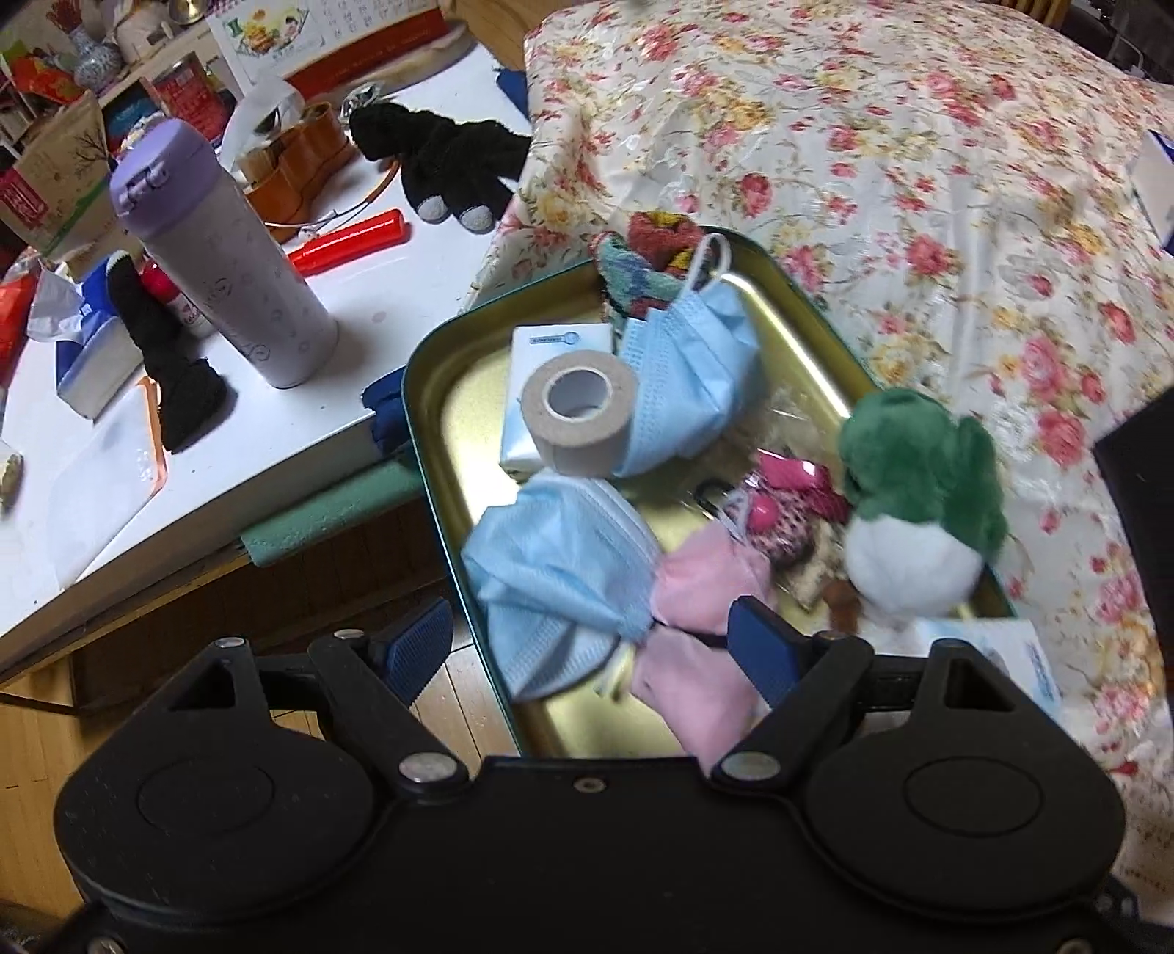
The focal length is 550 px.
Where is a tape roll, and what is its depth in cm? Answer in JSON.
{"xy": [580, 419], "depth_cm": 20.0}
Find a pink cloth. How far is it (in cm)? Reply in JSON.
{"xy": [698, 595], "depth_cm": 18.1}
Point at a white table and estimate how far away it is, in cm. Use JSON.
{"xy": [221, 412], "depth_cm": 31.2}
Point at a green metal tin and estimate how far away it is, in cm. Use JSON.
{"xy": [441, 368], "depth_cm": 27.5}
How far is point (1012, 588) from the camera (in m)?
0.176
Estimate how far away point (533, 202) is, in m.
0.250
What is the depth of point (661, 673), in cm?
18.0
